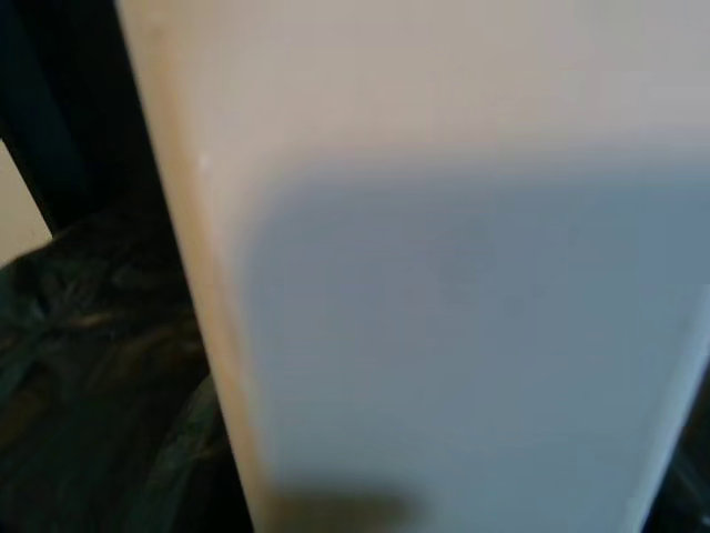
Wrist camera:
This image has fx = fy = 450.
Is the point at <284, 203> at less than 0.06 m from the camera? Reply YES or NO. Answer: YES
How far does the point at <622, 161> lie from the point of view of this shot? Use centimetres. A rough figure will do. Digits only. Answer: 4
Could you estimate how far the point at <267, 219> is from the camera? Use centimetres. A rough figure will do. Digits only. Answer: 4
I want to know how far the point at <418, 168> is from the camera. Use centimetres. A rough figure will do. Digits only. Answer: 4
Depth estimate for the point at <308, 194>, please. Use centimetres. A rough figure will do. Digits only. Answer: 4
